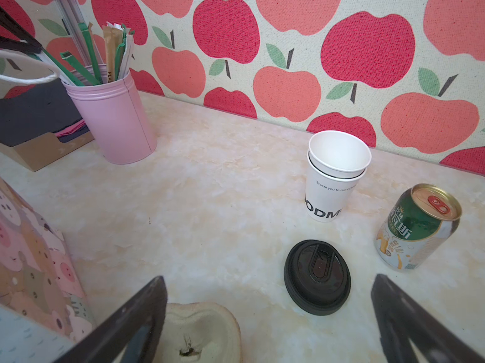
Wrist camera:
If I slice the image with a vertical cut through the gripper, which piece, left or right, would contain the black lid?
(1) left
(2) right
2
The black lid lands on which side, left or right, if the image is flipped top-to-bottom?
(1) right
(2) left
1
